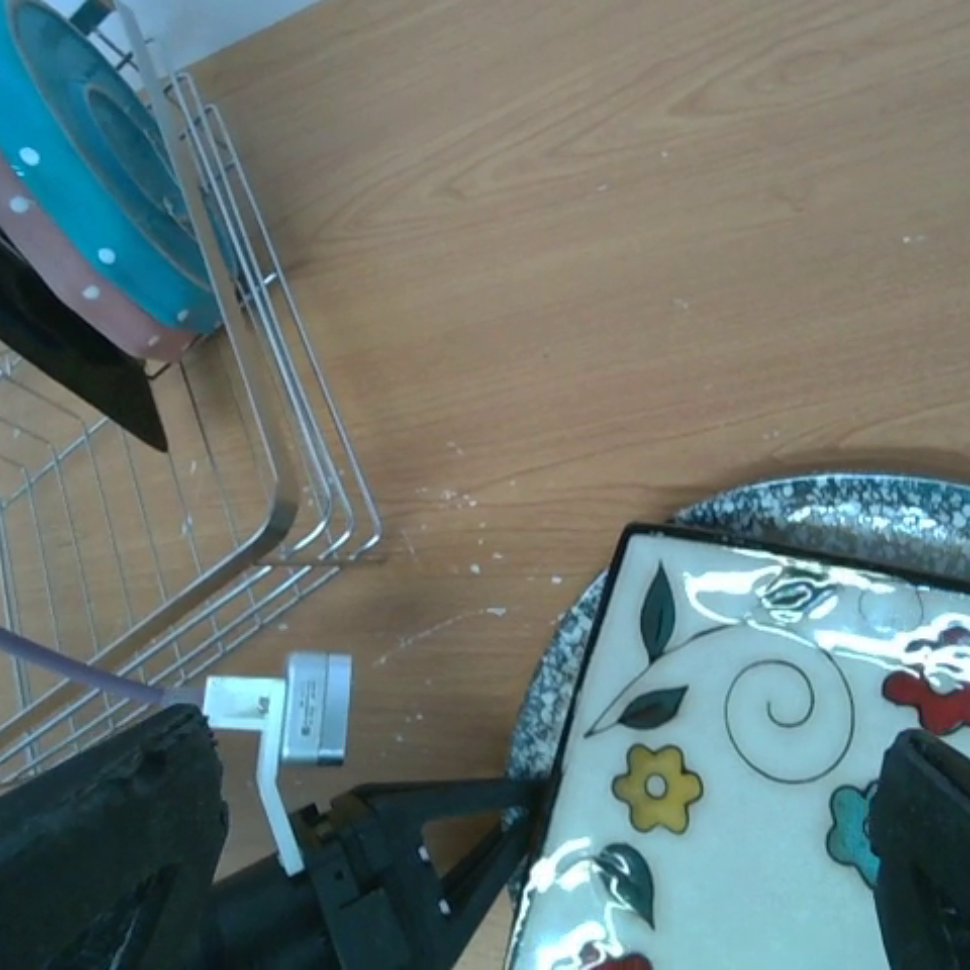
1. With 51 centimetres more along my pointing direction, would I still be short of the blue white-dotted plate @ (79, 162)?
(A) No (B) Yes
A
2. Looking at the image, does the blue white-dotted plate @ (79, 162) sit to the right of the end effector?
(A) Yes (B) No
B
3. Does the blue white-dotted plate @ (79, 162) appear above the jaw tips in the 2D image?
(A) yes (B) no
A
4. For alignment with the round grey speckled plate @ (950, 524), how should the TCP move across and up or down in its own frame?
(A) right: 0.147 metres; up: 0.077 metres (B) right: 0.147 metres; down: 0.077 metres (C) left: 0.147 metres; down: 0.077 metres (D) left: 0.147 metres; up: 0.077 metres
B
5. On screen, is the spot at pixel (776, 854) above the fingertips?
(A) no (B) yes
A
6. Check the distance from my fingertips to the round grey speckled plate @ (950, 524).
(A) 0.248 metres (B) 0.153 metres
A
